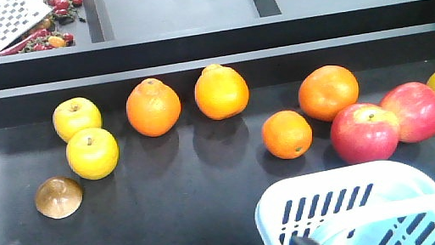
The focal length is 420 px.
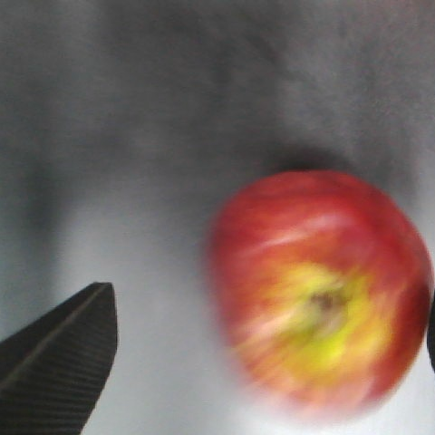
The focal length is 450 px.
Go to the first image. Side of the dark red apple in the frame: right.
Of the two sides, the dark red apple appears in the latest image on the right.
